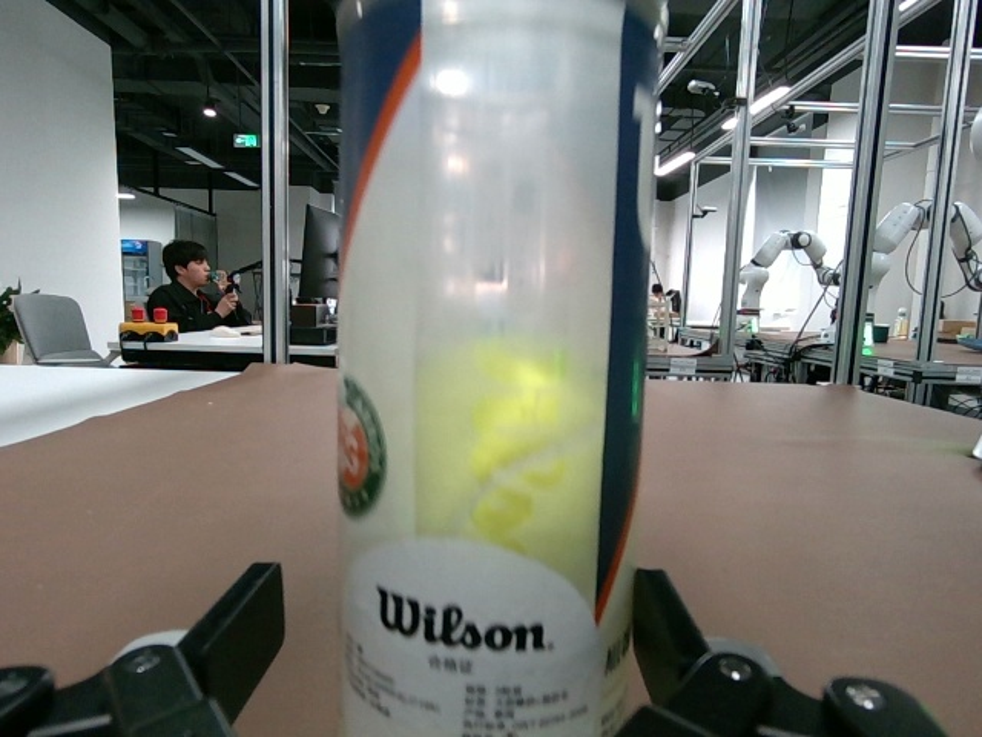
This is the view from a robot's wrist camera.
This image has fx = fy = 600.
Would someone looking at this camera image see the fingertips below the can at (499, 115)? yes
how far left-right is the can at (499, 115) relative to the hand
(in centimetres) 1.1 cm to the right
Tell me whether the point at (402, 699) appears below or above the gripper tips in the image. below
